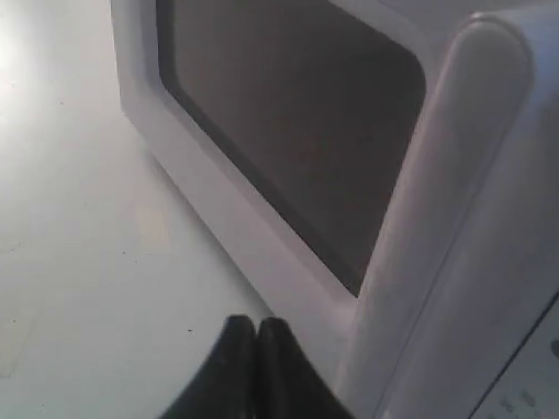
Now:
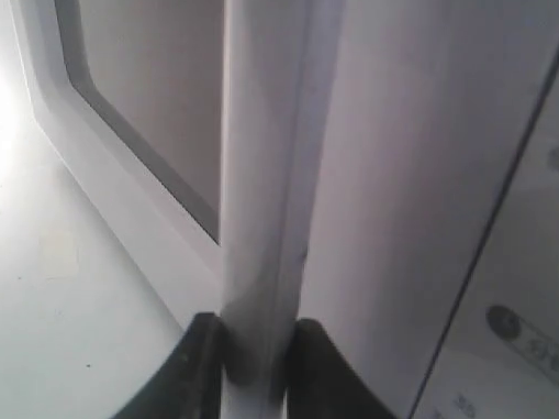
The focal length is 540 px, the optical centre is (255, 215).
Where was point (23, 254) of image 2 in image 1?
[119, 228]
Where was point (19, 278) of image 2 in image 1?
[120, 249]
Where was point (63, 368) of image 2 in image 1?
[168, 325]
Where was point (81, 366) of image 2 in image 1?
[182, 323]
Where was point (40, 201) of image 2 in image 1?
[123, 179]
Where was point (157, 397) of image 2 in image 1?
on the gripper
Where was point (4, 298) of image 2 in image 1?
[111, 266]
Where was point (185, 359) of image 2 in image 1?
on the gripper
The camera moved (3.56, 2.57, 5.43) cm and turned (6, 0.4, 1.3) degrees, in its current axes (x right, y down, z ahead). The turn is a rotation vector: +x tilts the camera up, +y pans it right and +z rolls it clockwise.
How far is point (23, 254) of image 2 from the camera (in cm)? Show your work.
Same point in image 1: (119, 228)
Lens distortion: small
Corrected for the turn = (119, 228) rotated by (-6, -0.4, -1.3) degrees = (115, 288)
Disparity in x = 115 - 23 = 92 px
Pixels from centre = 115 - 255 = -140 px
Depth = (focal length * move right - pixels from centre * move ahead) / disparity = (540 * 3.56 - (-140) * 5.43) / 92 = (1922.4 - (-760.2)) / 92 = 2682.6 / 92 = 29.2 cm
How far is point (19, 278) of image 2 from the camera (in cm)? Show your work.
Same point in image 1: (120, 249)
Lens distortion: small
Corrected for the turn = (120, 249) rotated by (-6, -0.4, -1.3) degrees = (116, 310)
Disparity in x = 116 - 19 = 97 px
Pixels from centre = 116 - 255 = -139 px
Depth = (focal length * move right - pixels from centre * move ahead) / disparity = (540 * 3.56 - (-139) * 5.43) / 97 = (1922.4 - (-754.77)) / 97 = 2677.17 / 97 = 27.6 cm
